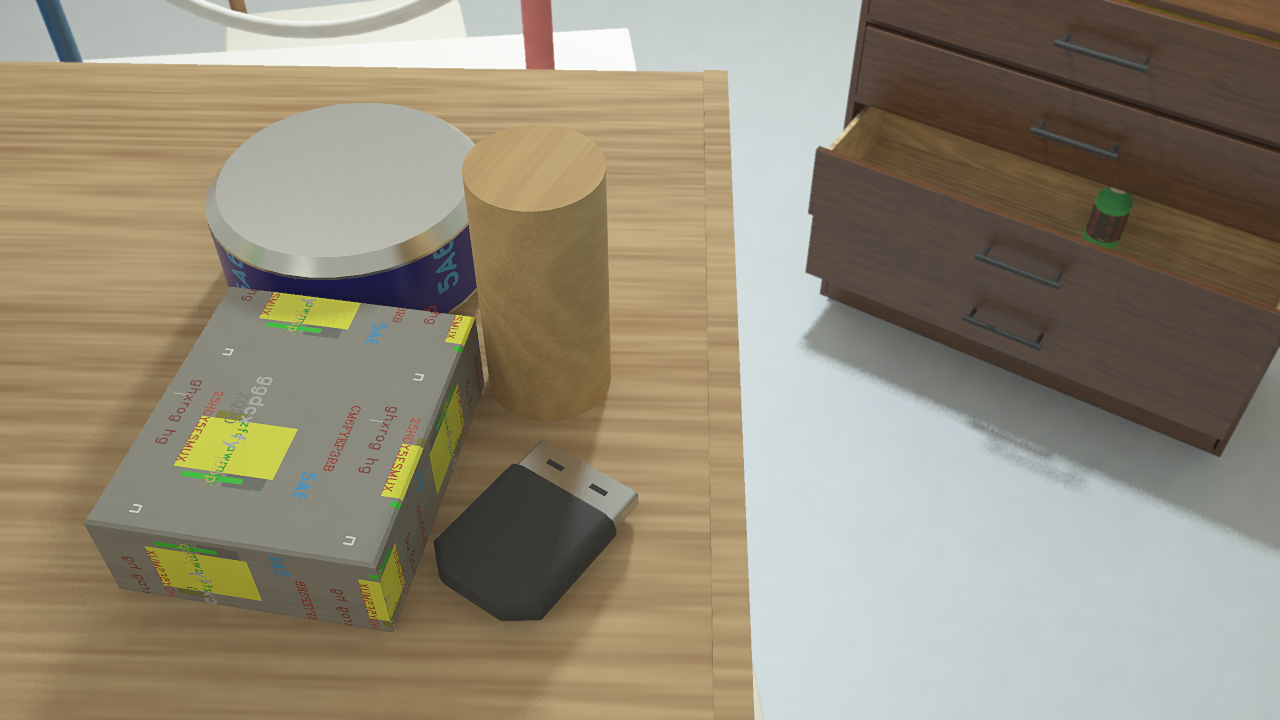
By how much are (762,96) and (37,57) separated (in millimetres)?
1823

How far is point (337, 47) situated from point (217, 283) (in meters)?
1.02

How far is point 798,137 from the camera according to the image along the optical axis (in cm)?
278.7

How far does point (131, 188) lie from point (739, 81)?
2.64 metres

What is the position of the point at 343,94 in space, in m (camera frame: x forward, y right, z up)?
(0.457, -0.113, 0.101)

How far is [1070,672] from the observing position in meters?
1.82

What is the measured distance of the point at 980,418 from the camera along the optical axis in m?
2.18

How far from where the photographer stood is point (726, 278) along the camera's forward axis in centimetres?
38.3

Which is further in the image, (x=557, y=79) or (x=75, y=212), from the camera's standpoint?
(x=557, y=79)

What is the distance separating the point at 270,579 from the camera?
11.22 inches

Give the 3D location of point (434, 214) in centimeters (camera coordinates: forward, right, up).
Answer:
(35.1, -6.0, 4.3)

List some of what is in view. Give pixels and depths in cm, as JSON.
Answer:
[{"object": "box", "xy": [295, 459], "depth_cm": 29.5}, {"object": "can", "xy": [348, 209], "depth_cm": 35.3}]

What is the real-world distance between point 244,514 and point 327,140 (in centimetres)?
14.1

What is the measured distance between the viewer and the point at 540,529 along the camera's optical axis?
0.30 metres

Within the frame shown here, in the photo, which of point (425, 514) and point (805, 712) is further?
point (805, 712)

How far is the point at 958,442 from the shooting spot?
2.14m

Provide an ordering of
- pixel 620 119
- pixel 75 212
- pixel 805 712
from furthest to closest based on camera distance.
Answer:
pixel 805 712 → pixel 620 119 → pixel 75 212

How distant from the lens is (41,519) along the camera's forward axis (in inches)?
12.51
